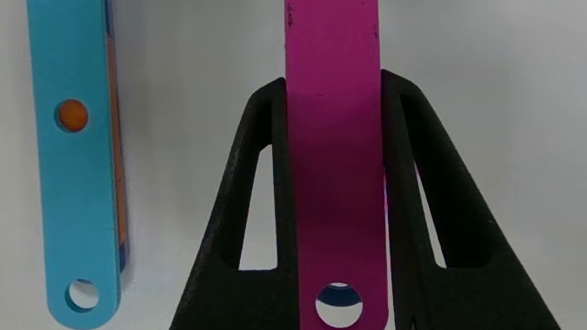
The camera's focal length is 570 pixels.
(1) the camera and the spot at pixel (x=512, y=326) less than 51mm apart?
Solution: nope
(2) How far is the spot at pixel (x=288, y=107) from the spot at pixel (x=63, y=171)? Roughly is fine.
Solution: about 74mm
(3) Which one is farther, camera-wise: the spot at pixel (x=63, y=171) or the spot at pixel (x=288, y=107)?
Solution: the spot at pixel (x=63, y=171)
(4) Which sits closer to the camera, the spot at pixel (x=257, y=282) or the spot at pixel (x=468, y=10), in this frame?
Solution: the spot at pixel (x=257, y=282)
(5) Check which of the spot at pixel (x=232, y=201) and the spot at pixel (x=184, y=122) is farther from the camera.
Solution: the spot at pixel (x=184, y=122)
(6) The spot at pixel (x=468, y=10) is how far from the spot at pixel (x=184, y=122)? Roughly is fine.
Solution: about 88mm
